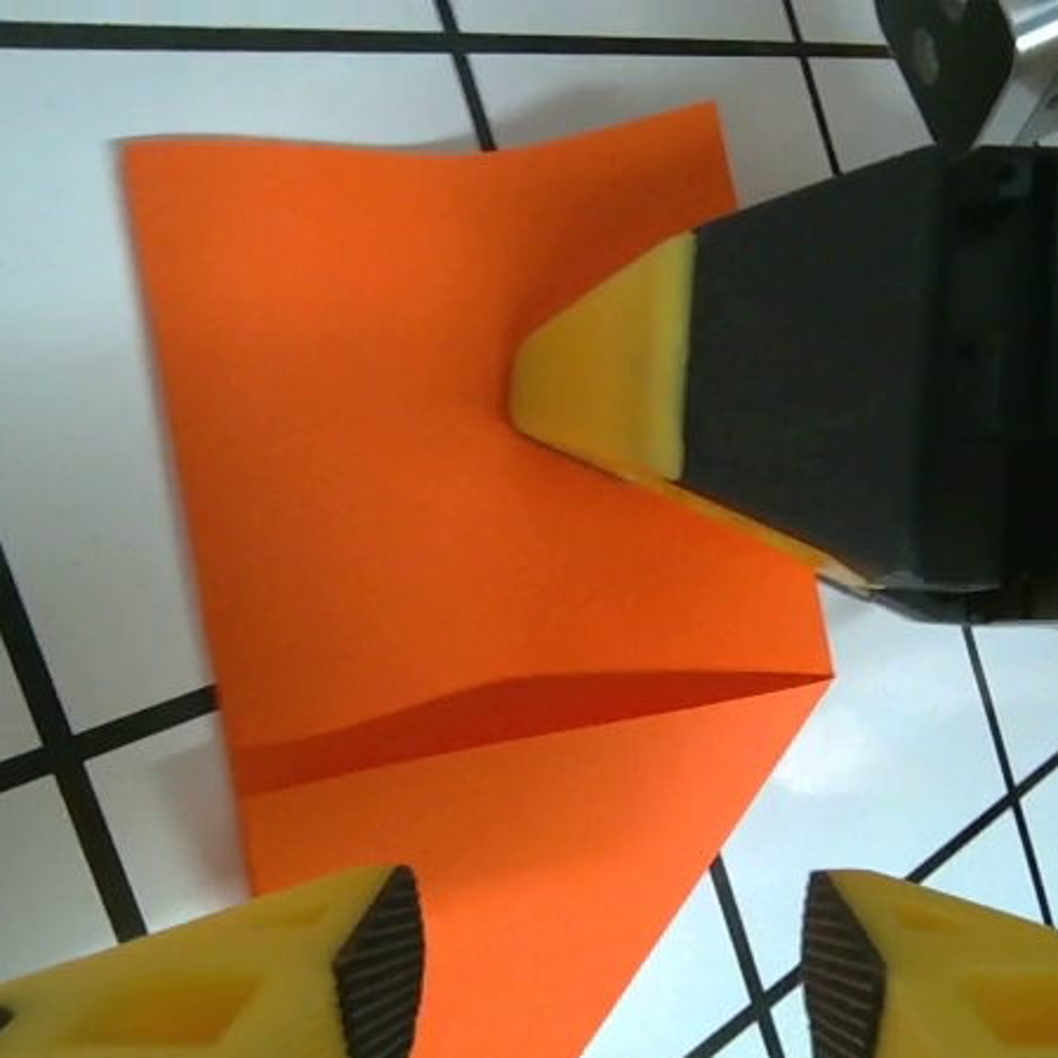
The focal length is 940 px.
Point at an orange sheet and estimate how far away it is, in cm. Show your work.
Location: (517, 677)
Endpoints: (428, 156), (587, 1037)
Apparent size = √((587 − 428)² + (1037 − 156)²) = 895 px
Actual size ≈ 16.1 cm
Distance from the camera = focal length × actual size / apparent size = 940 × 16.1 / 895 = 16.9 cm
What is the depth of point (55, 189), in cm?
13.4
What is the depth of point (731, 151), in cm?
21.3
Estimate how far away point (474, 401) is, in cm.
16.8
